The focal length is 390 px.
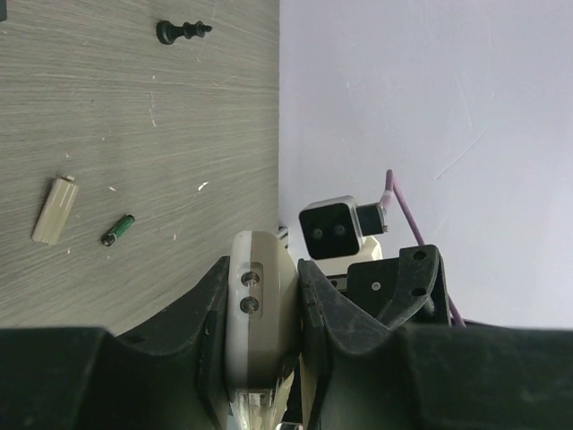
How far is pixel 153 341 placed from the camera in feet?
0.228

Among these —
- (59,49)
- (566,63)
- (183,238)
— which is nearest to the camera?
(59,49)

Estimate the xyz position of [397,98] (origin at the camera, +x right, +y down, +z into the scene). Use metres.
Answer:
(0.207, -0.216, 0.728)

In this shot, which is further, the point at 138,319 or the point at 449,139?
the point at 449,139

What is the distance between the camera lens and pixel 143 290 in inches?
17.66

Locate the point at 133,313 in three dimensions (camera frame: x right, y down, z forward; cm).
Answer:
(-17.6, 11.3, 43.7)

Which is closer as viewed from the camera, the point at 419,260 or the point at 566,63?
the point at 419,260

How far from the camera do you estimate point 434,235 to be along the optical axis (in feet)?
2.539

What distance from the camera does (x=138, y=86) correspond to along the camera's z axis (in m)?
0.409

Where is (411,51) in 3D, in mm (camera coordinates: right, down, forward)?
(223, -293, 699)

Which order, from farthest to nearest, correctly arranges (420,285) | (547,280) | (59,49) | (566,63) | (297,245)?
(297,245) > (547,280) > (566,63) > (59,49) > (420,285)

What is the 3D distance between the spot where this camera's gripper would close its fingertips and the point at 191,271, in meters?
0.415

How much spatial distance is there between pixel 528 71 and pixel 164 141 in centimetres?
60.2

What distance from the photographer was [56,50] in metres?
0.316

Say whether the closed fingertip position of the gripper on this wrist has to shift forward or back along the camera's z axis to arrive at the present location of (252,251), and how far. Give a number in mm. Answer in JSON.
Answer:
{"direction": "back", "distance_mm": 32}

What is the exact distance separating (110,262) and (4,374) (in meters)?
0.400

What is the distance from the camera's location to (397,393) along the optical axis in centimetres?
3.9

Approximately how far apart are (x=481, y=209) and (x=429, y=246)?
57.4cm

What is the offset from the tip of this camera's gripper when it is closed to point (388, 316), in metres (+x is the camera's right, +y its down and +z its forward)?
(0.058, 0.030, 0.037)

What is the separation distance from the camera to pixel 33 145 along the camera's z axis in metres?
0.305

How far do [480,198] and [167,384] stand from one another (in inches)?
30.65

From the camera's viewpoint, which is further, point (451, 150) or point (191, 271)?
point (451, 150)

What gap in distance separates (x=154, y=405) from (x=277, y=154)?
2.485ft

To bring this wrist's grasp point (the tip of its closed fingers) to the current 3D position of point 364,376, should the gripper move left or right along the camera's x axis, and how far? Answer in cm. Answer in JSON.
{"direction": "right", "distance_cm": 1.9}

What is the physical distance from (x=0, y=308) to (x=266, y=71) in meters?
0.565

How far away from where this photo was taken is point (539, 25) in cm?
63.3

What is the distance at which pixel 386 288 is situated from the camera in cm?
24.1
